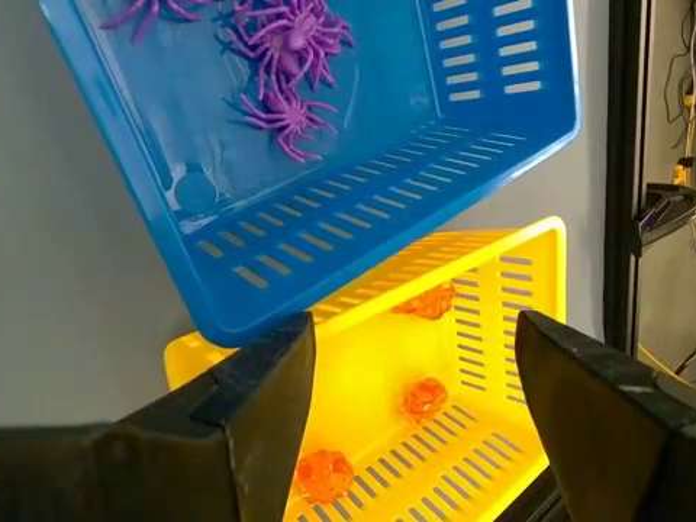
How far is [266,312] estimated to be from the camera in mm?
107

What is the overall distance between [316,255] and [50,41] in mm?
86

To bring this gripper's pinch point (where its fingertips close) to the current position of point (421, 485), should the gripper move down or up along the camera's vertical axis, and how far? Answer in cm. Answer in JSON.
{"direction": "down", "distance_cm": 7.7}

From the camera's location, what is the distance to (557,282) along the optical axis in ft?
0.593

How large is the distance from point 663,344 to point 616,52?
307.6 centimetres

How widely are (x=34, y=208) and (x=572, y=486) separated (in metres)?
0.140

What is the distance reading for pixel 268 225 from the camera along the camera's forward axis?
0.477 ft

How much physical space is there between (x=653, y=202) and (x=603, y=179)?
0.193ft

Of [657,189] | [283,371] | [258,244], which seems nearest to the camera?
[283,371]

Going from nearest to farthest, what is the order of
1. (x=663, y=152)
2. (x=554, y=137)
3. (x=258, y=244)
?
1. (x=258, y=244)
2. (x=554, y=137)
3. (x=663, y=152)

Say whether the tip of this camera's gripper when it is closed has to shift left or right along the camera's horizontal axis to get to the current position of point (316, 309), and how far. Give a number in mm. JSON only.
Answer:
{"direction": "left", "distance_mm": 24}

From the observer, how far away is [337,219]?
0.140 metres

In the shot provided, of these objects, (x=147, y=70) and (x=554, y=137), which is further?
(x=554, y=137)

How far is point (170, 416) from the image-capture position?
62 mm

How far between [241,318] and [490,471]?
14.8 centimetres

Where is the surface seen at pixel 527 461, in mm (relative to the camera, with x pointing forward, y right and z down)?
(201, 79, 88)

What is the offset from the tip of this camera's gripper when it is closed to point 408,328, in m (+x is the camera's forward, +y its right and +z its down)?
(0.100, 0.011, 0.012)

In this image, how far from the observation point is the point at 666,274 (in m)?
2.581

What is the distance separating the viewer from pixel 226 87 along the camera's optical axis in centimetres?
14.6

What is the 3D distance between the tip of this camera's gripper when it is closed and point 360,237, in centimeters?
3.4

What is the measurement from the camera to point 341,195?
15.5 centimetres

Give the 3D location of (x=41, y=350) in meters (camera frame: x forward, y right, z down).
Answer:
(0.131, -0.083, 0.024)

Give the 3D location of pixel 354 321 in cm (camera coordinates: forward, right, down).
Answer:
(12.2, 0.2, 1.6)

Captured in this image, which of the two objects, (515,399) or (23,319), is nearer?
(23,319)

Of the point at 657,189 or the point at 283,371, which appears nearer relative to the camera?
the point at 283,371

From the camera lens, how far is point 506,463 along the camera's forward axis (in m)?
0.202

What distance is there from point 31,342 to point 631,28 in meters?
0.329
